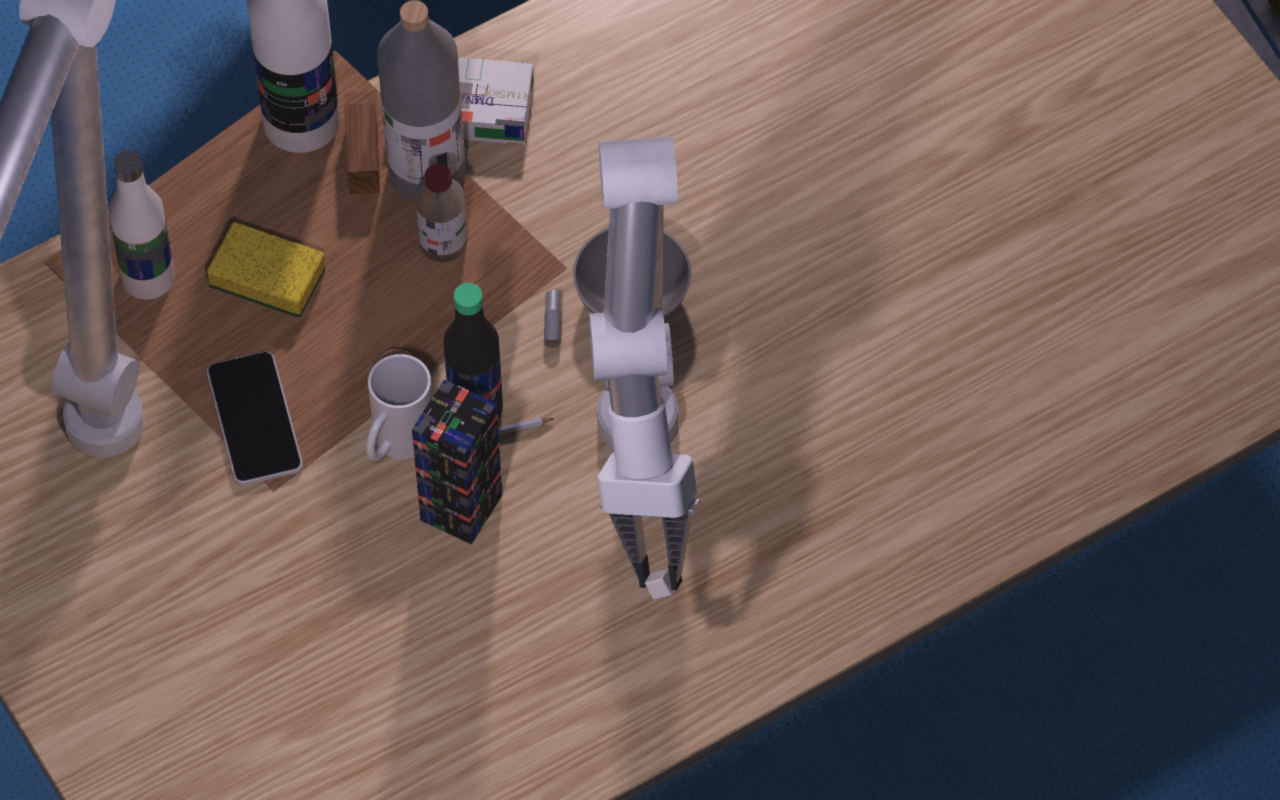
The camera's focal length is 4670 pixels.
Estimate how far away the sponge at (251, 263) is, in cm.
529.3
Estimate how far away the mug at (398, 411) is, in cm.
530.5
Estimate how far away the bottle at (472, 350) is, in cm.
501.0
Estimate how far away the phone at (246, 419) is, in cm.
508.2
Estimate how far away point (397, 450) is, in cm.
509.7
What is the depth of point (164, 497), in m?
5.089
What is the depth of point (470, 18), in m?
6.346
